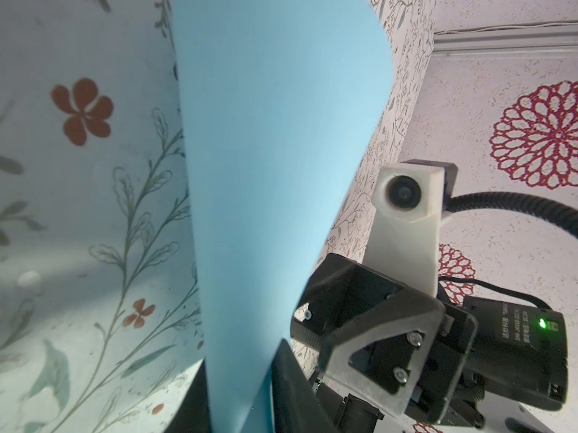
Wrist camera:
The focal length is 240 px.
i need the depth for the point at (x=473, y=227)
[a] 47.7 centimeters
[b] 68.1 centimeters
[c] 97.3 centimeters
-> b
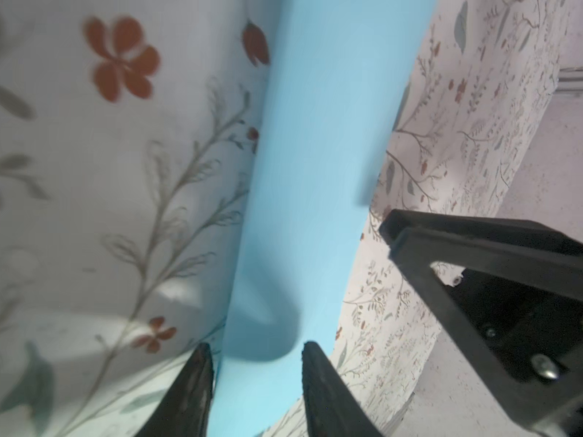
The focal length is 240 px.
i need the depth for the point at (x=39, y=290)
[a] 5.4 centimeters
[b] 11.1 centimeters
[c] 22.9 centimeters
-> a
